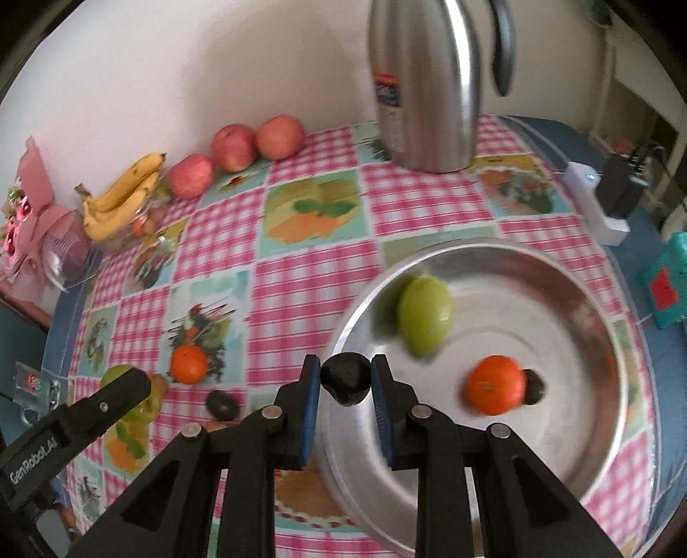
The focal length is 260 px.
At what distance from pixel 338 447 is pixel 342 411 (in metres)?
0.025

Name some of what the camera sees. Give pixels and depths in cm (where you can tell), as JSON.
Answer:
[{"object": "steel tray", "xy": [571, 434]}, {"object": "flask", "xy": [423, 86], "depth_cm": 18.4}]

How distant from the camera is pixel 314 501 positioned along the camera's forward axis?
14.7 cm

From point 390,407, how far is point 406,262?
12.1 centimetres

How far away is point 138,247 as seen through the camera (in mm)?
341

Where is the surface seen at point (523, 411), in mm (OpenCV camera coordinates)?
(132, 85, 145)

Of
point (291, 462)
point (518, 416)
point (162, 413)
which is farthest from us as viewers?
point (162, 413)

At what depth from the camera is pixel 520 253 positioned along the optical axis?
0.168 meters

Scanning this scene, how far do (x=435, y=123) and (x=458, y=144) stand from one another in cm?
3.8

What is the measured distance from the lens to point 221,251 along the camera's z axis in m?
0.276

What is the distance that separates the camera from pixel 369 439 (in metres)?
0.160

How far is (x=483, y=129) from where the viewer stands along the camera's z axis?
30.1cm

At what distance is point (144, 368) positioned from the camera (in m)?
0.230

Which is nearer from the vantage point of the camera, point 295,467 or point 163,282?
point 295,467

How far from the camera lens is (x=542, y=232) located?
0.204 m

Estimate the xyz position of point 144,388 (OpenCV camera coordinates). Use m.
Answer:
(-0.112, 0.053, 0.111)

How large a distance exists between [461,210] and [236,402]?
27.0 centimetres

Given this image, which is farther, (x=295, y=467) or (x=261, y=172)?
(x=261, y=172)
